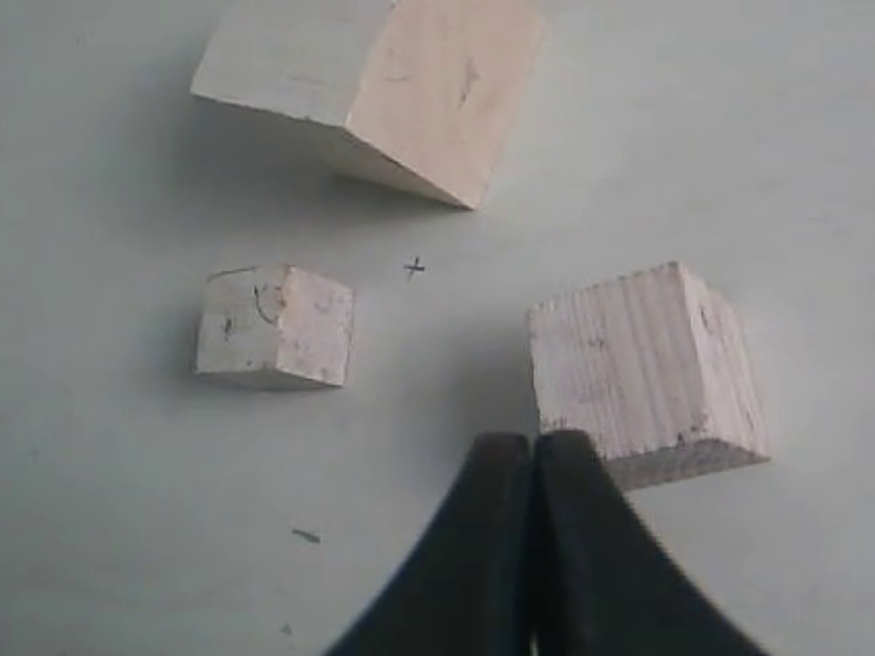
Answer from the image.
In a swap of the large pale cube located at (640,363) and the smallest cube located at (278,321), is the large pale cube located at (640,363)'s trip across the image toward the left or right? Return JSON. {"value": "left"}
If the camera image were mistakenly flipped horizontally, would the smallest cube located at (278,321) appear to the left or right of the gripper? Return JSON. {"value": "right"}
